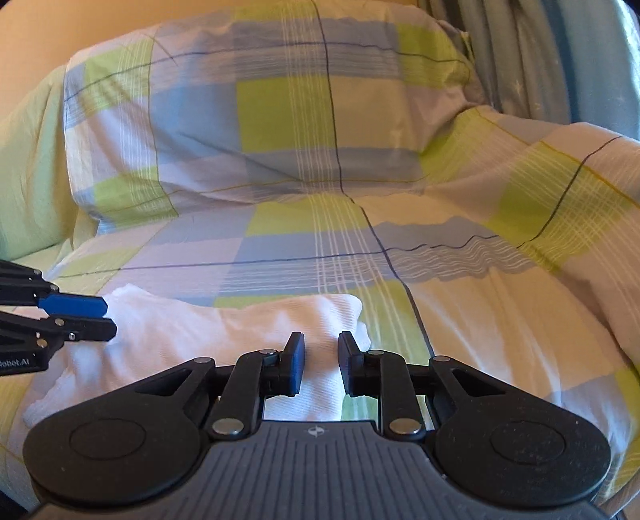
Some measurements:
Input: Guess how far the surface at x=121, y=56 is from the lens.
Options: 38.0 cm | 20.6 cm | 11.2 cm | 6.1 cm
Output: 38.0 cm
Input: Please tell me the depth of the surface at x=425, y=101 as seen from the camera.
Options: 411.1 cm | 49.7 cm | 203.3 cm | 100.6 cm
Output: 49.7 cm
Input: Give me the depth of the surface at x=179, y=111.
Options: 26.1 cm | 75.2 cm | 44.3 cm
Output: 44.3 cm
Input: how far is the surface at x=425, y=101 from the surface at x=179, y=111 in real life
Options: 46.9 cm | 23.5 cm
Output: 46.9 cm
